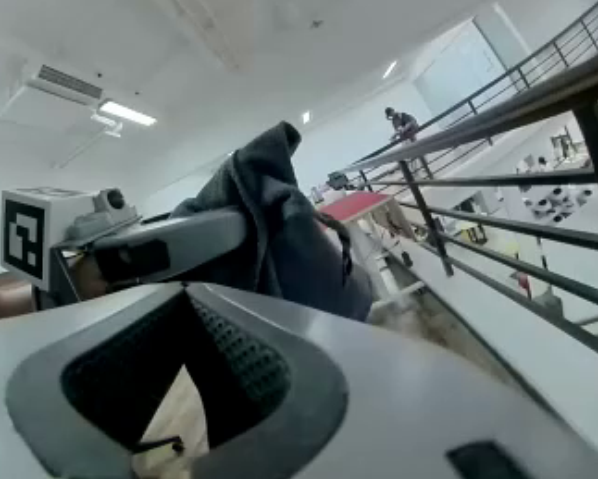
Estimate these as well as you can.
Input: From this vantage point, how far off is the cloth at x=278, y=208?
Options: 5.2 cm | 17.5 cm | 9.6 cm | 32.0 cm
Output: 17.5 cm
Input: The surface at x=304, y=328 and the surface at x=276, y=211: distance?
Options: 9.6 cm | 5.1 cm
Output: 9.6 cm
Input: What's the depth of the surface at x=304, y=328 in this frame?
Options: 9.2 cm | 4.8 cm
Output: 9.2 cm
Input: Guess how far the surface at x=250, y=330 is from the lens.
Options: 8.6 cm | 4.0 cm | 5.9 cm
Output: 8.6 cm
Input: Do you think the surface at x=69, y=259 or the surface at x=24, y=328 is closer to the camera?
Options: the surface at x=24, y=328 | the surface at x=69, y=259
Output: the surface at x=24, y=328
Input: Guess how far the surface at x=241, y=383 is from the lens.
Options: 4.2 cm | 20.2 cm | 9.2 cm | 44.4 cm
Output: 9.2 cm
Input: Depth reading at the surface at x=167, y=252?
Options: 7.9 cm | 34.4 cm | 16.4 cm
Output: 16.4 cm
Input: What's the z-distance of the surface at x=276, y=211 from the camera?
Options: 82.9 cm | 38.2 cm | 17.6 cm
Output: 17.6 cm
